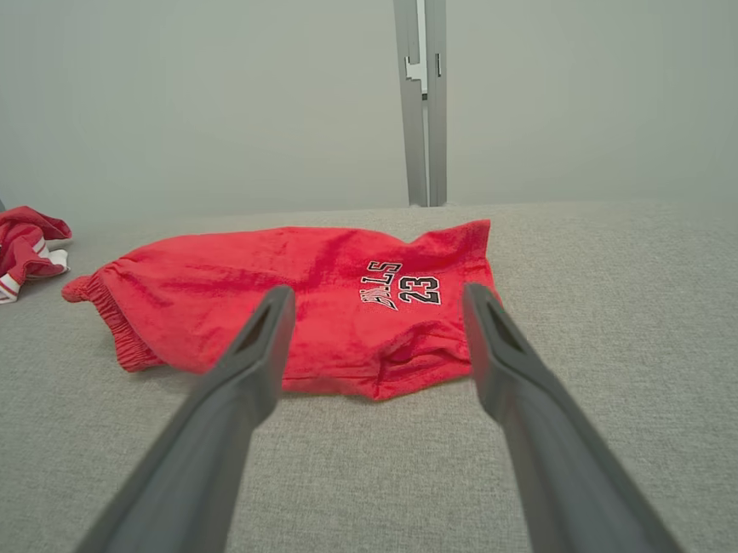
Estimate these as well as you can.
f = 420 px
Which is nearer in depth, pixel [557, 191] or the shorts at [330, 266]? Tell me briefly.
The shorts at [330, 266] is closer to the camera.

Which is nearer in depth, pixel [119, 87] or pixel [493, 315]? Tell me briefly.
Pixel [493, 315] is closer to the camera.

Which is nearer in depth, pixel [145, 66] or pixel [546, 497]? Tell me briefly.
Pixel [546, 497] is closer to the camera.

